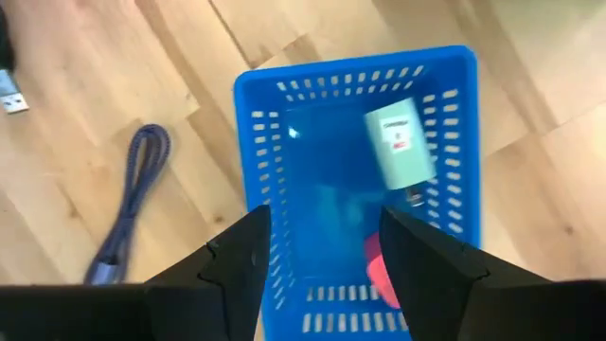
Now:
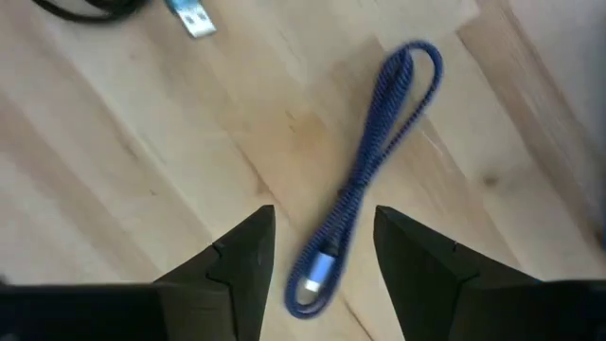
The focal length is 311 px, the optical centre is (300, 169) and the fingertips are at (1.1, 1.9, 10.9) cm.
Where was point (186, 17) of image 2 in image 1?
[5, 102]
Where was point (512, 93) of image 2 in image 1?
[225, 160]
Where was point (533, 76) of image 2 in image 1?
[236, 150]
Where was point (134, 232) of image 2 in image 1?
out of view
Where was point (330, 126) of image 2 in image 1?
[116, 174]
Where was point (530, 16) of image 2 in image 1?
[230, 113]
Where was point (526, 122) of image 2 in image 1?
[235, 180]
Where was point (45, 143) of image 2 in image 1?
out of view
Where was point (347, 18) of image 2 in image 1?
[121, 105]
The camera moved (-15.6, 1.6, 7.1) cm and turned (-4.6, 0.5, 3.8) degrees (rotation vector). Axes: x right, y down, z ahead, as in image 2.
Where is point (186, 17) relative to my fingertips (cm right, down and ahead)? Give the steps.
In image 1: (5, 102)
Lens distortion: small
Corrected for the turn = (5, 102) rotated by (4.6, -0.5, -3.8) degrees = (-10, 95)
Disparity in x = -10 - 186 = -196 px
Pixels from centre = -10 - 300 = -310 px
Depth = (focal length * move right - pixels from centre * move ahead) / disparity = (311 * (-15.6) - (-310) * 7.1) / (-196) = (-4851.6 - (-2201)) / (-196) = -2650.6 / (-196) = 13.5 cm
Right of the camera = (x - centre x) * depth / focal length = (186 - 300) * 13.5 / 311 = -4.9 cm
Down from the camera = (y - centre y) * depth / focal length = (17 - 169) * 13.5 / 311 = -6.6 cm
Offset = (right, down, depth) - fingertips = (-4.9, -6.6, 13.5) - (1.1, 1.9, 10.9) = (-6.0, -8.5, 2.6) cm
Between the fingers? no
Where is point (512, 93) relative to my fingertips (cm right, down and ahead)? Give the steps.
In image 1: (225, 160)
Lens distortion: small
Corrected for the turn = (225, 160) rotated by (4.6, -0.5, -3.8) degrees = (220, 140)
Disparity in x = 220 - 512 = -292 px
Pixels from centre = 220 - 300 = -80 px
Depth = (focal length * move right - pixels from centre * move ahead) / disparity = (311 * (-15.6) - (-80) * 7.1) / (-292) = (-4851.6 - (-568)) / (-292) = -4283.6 / (-292) = 14.7 cm
Right of the camera: about 10.2 cm
Down from the camera: about -3.7 cm
Offset = (right, down, depth) - fingertips = (10.2, -3.7, 14.7) - (1.1, 1.9, 10.9) = (9.1, -5.6, 3.8) cm
Between the fingers? no
